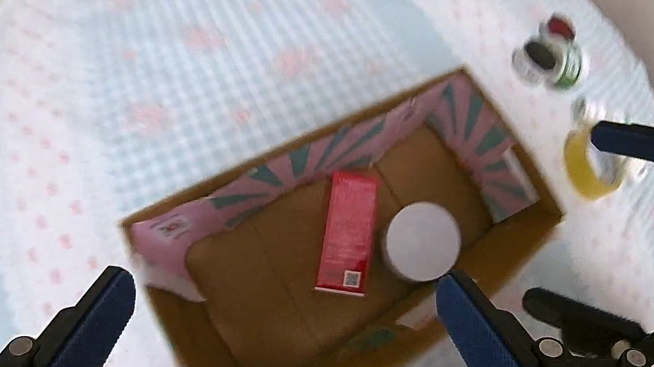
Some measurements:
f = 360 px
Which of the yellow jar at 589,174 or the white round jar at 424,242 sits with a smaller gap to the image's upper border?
the yellow jar
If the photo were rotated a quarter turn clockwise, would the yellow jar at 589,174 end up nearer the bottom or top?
bottom
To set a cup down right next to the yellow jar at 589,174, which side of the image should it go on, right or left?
right
